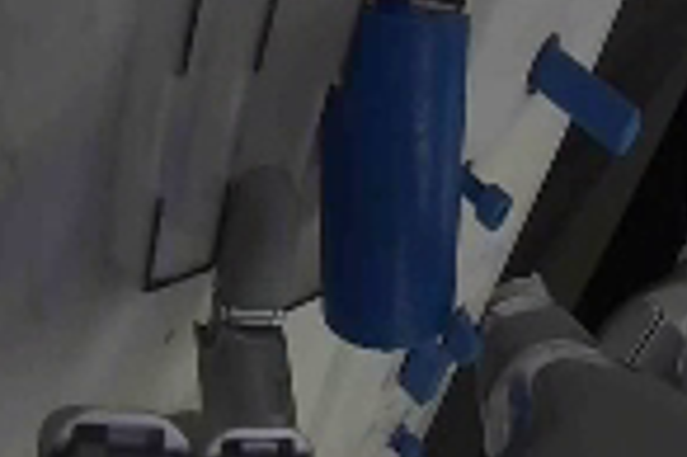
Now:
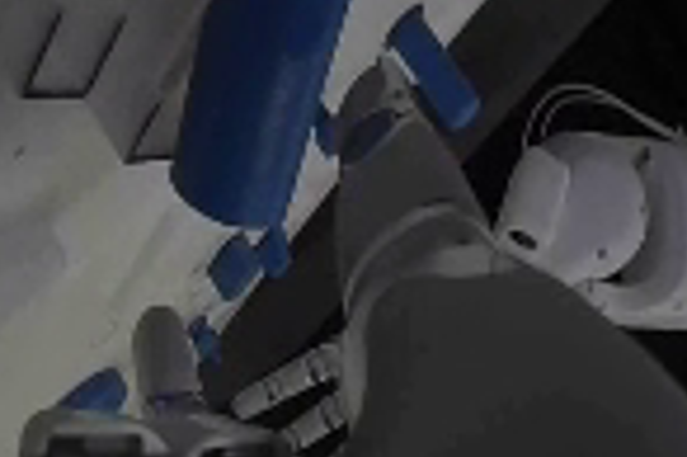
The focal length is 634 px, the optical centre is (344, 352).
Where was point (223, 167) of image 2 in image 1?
[371, 290]
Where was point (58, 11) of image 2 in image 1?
[159, 195]
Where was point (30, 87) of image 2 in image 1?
[152, 278]
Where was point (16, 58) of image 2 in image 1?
[132, 256]
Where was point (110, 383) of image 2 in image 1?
out of view
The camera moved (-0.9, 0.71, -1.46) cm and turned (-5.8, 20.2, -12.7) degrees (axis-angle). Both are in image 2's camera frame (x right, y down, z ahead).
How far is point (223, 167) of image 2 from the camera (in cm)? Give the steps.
Match in image 1: (371, 290)
Lens distortion: too large to triangulate
Depth by eye ≈ 14.3 cm
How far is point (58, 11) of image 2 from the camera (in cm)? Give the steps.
Match in image 1: (159, 195)
Lens distortion: too large to triangulate
Depth by eye ≈ 10.8 cm
